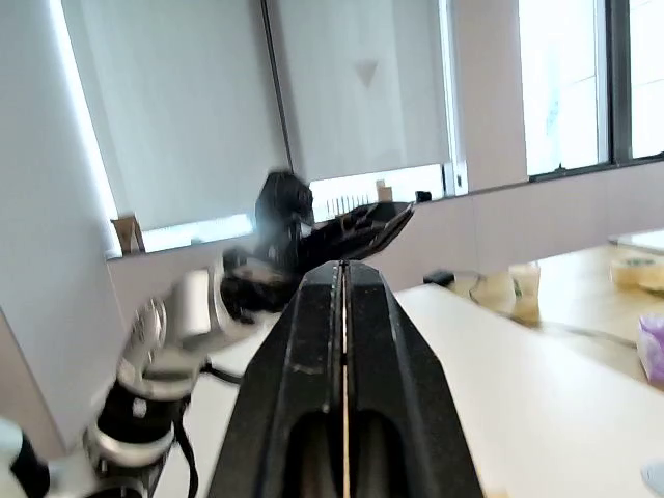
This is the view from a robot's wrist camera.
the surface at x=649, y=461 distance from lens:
36.0 centimetres
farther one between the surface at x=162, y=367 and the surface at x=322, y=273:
the surface at x=162, y=367
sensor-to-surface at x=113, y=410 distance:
25.2 centimetres
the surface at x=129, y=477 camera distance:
25.3 centimetres
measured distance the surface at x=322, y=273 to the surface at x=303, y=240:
17.7 centimetres
